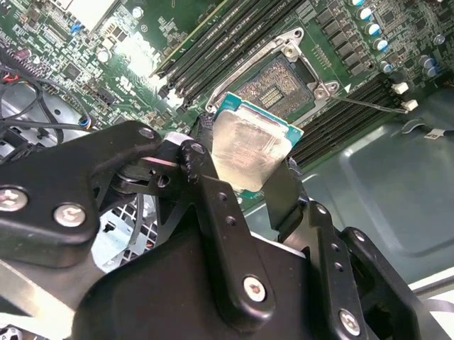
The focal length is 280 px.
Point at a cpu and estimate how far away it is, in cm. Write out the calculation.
Pixel: (248, 145)
Endpoints: (212, 129), (278, 165)
Apparent span = sqrt((278 - 212)^2 + (165 - 129)^2) = 75 px
Real span: about 4.1 cm
Distance = focal length * real span / apparent span = 280 * 4.1 / 75 = 15.3 cm
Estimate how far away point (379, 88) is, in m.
0.241
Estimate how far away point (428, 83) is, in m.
0.241
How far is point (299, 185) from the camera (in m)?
0.135
